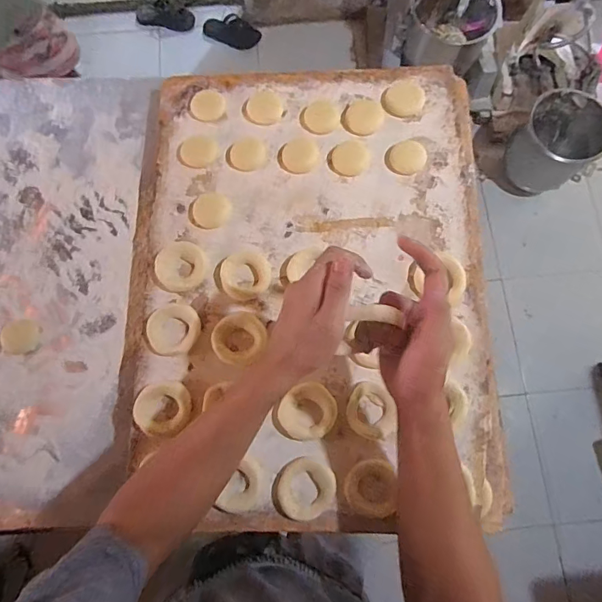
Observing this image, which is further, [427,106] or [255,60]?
[255,60]

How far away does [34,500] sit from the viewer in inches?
20.70

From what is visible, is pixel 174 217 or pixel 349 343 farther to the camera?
pixel 174 217

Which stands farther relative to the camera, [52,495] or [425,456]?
[52,495]

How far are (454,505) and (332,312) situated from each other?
20.8 cm

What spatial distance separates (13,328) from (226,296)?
0.291 metres

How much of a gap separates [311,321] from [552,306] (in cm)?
141.6

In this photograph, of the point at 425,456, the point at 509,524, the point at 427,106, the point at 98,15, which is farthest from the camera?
the point at 98,15

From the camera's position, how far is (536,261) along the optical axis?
1.531m

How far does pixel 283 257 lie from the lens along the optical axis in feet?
1.827

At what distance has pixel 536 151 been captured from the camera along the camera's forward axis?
1.514 metres

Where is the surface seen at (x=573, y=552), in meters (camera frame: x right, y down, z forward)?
(0.859, 0.791, 1.362)

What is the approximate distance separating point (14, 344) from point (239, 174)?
372 mm

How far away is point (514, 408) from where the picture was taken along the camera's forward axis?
1.509 m

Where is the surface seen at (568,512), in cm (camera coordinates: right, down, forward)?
(85.3, 67.6, 138.0)

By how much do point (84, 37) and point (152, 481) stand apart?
188.7 cm

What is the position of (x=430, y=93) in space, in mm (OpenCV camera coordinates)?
(182, -293, 609)

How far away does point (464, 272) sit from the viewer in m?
0.537

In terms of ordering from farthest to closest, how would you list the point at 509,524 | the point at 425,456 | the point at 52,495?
the point at 509,524 → the point at 52,495 → the point at 425,456

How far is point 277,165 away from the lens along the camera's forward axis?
1.939 feet

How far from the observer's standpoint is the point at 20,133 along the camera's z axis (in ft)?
2.129

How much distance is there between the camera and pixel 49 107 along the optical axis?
0.655 meters

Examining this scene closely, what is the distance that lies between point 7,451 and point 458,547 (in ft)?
1.721
